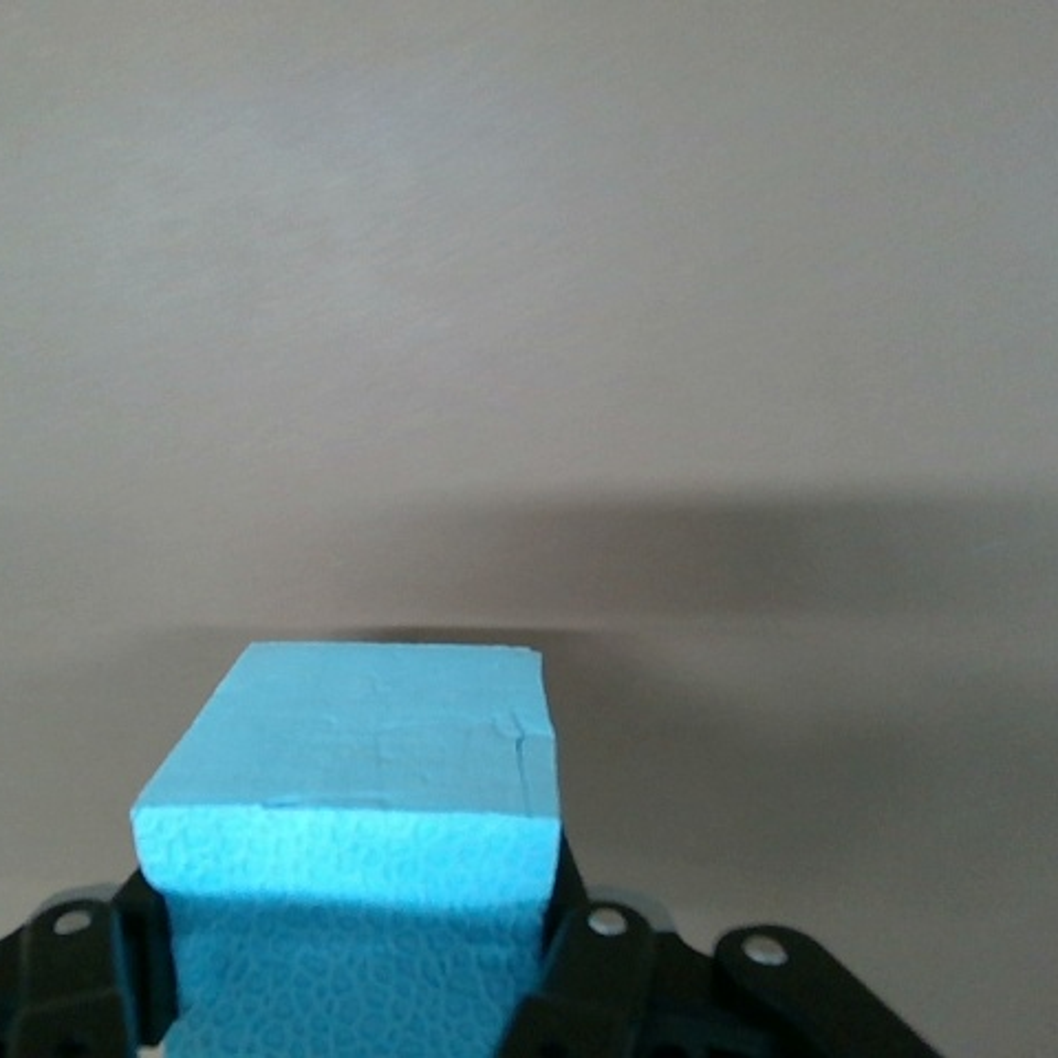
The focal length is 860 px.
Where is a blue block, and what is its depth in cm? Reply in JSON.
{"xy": [347, 832], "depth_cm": 12.0}
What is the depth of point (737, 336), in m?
0.200
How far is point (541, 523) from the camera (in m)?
0.215
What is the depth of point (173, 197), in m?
0.214
